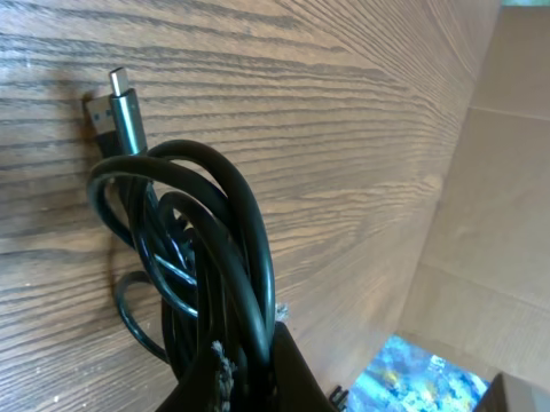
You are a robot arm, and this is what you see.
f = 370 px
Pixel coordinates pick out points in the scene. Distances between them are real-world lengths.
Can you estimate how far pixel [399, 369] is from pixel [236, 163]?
996mm.
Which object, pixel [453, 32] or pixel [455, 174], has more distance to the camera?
Pixel [455, 174].
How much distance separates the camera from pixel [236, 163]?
225mm.
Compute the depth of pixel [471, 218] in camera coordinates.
870mm.
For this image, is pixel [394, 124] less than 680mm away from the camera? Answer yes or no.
Yes.
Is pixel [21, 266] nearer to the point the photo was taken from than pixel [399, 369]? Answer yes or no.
Yes.
